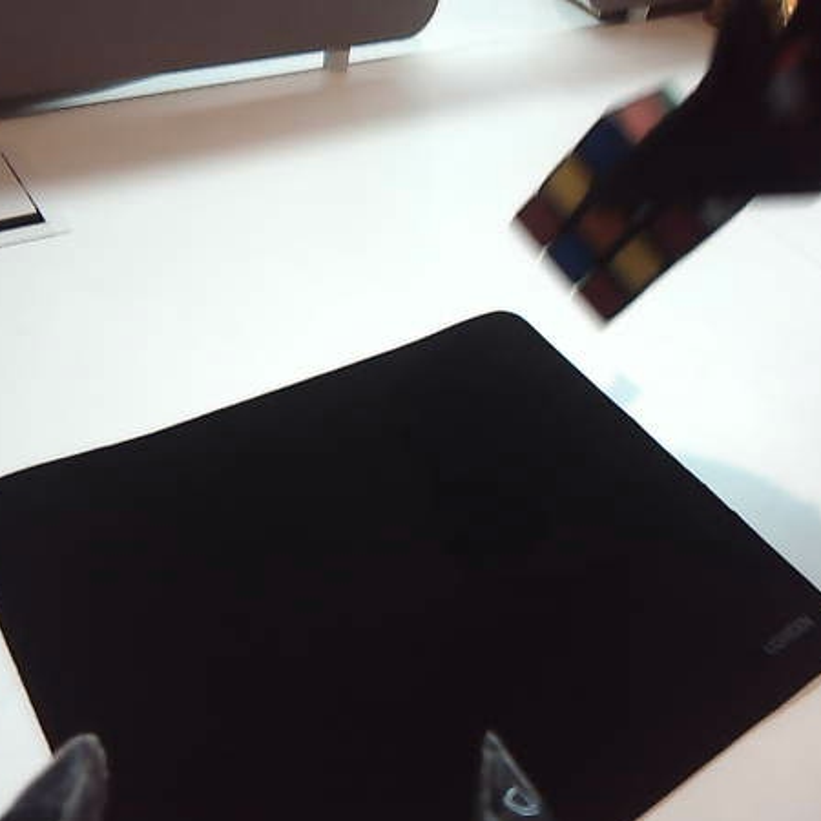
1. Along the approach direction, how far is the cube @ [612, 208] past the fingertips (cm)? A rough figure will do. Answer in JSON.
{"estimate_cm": 25}
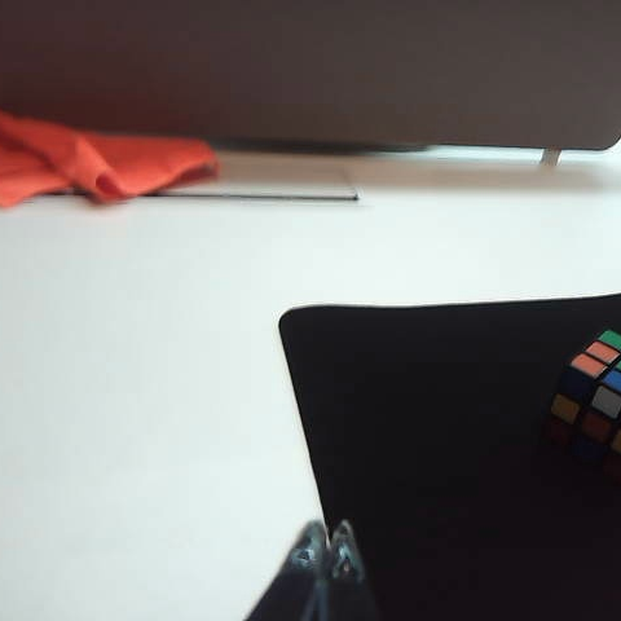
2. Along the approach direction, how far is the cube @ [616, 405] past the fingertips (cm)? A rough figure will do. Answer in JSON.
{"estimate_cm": 20}
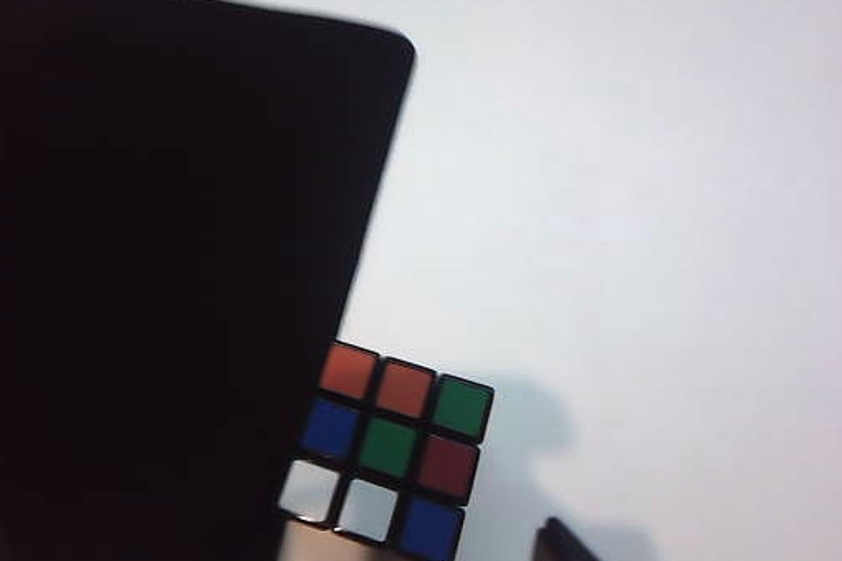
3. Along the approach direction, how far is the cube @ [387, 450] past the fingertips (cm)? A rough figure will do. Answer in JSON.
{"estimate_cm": 11}
